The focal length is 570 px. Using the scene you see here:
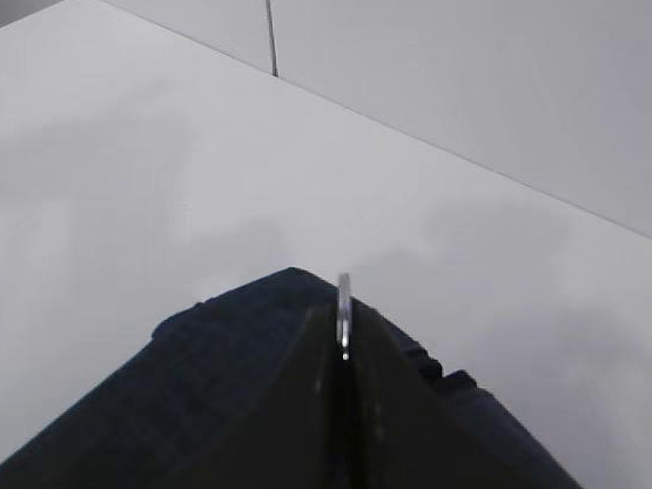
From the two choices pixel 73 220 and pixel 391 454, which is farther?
pixel 73 220

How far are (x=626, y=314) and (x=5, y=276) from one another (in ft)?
1.35

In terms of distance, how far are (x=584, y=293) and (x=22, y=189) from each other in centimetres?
42.3

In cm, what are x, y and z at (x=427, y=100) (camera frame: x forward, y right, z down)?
(47.0, 8.3, -11.9)

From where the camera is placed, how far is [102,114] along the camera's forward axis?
530 mm

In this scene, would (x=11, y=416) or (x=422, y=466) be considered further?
(x=11, y=416)

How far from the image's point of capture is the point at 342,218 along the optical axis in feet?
1.44

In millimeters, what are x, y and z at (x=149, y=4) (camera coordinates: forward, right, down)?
(629, -191, -261)

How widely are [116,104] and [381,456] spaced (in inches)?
21.09

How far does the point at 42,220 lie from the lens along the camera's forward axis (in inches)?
17.28

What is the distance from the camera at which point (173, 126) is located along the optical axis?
517 mm

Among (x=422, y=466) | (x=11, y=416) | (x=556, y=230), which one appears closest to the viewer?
(x=422, y=466)

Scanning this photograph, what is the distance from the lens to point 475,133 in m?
0.46

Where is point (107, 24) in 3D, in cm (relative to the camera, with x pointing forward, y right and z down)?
(64.6, -24.2, -24.5)

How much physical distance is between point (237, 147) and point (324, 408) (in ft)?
1.43

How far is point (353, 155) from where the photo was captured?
19.13 inches

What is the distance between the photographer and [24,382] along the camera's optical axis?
0.35 meters

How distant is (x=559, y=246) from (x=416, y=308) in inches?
4.68

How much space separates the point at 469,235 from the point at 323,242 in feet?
0.35

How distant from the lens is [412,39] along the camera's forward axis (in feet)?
1.45

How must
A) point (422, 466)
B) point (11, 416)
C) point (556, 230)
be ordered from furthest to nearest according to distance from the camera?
1. point (556, 230)
2. point (11, 416)
3. point (422, 466)

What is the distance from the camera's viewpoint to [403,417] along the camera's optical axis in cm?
7.9

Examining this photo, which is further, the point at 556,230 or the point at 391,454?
the point at 556,230
